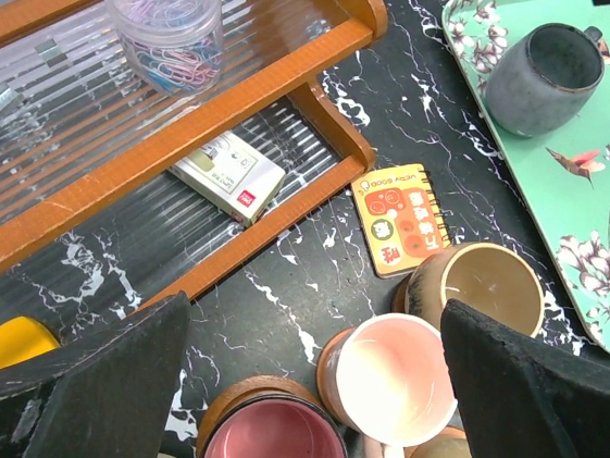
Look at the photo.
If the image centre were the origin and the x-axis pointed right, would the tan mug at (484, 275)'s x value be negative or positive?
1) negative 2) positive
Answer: 2)
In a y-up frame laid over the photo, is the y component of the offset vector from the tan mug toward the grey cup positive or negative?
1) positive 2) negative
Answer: 1)
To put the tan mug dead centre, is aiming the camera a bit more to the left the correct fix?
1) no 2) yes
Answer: 1)
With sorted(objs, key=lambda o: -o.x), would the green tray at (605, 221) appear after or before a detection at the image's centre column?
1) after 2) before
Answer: 2)
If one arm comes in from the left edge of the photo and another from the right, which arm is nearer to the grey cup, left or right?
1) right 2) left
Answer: 1)
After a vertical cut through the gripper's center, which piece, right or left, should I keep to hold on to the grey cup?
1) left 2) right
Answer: 2)
